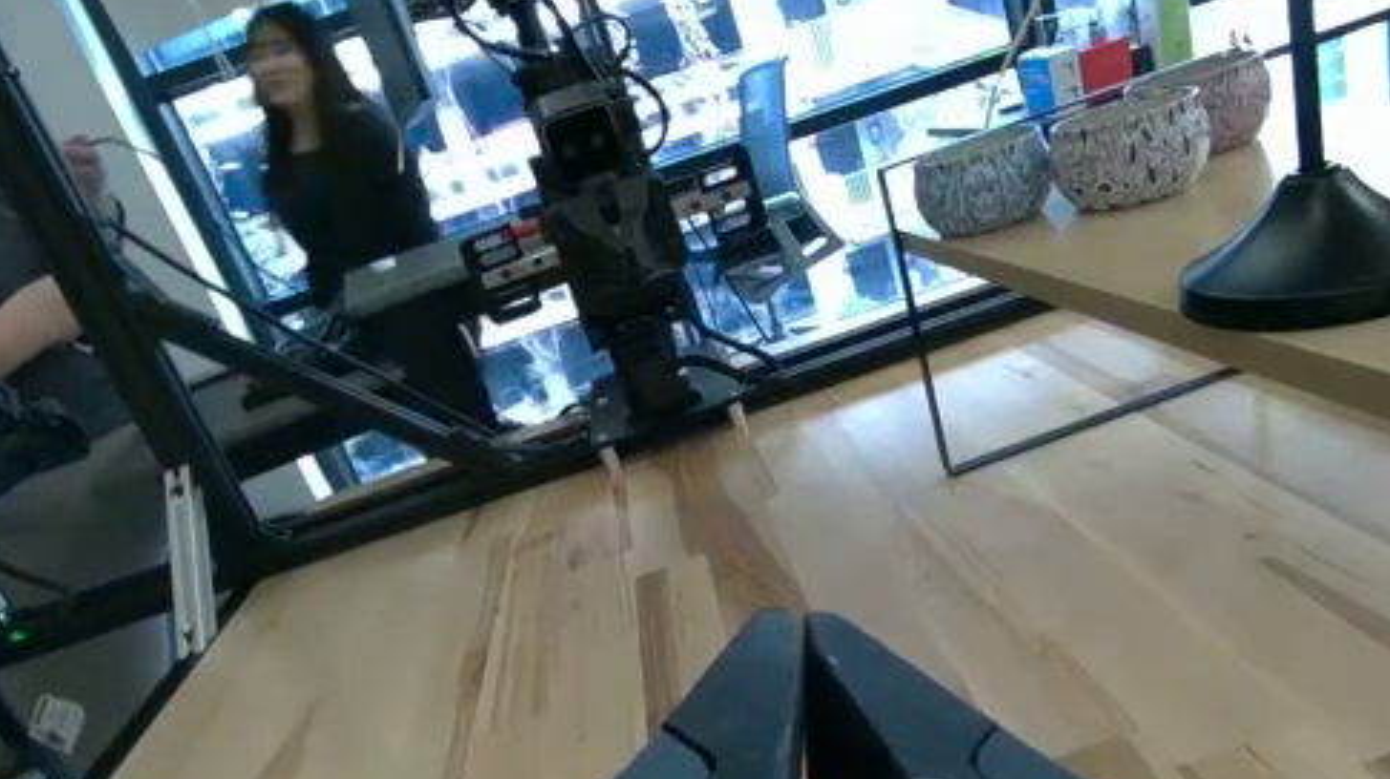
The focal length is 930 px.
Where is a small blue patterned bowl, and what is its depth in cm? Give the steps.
Location: (981, 178)
Endpoints: (918, 207), (1047, 160)
Size in pixels = sqrt((1047 - 918)^2 + (207 - 160)^2) = 137 px
True size ≈ 6.2 cm
Distance from the camera = focal length * true size / size in pixels = 930 * 6.2 / 137 = 42.1 cm
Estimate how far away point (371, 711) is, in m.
0.510
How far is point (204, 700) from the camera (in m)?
0.594
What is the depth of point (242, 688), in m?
0.590
